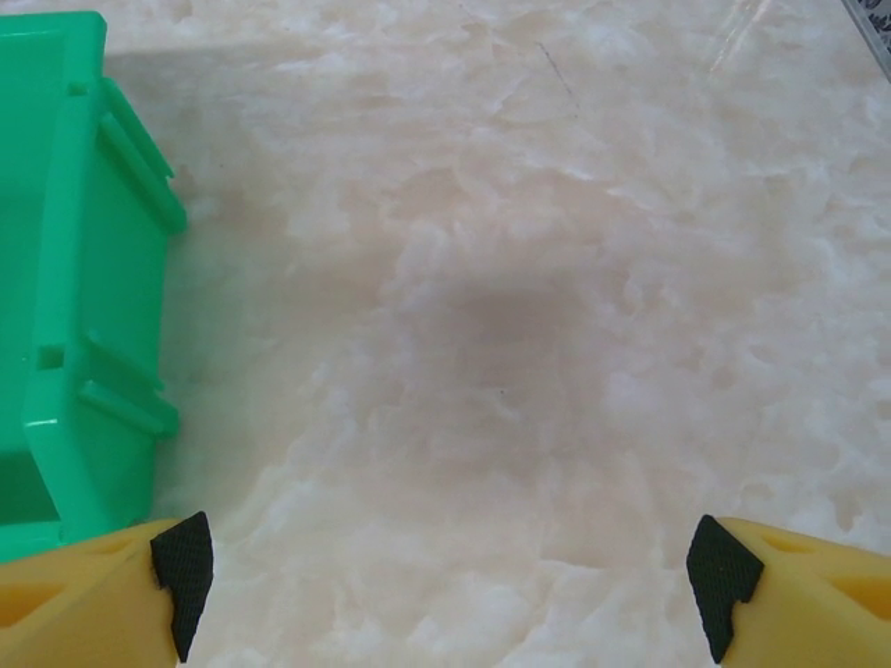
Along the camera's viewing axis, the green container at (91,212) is one hundred sixty-six millimetres out.
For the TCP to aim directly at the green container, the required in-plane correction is one hundred nine millimetres to the left and thirty-five millimetres up.
